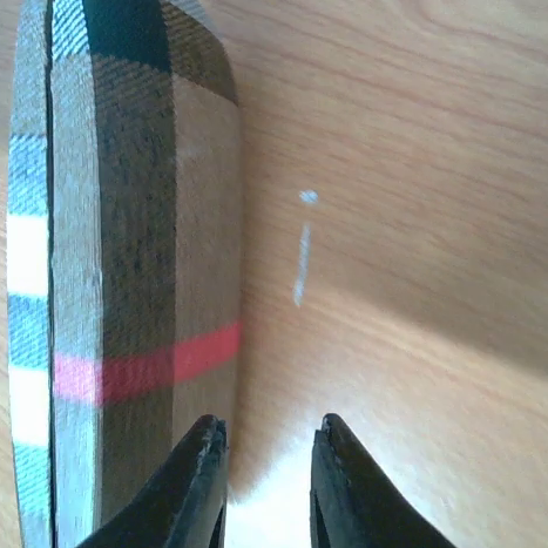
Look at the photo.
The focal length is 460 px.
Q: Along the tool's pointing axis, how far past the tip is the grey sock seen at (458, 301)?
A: Can't see any grey sock.
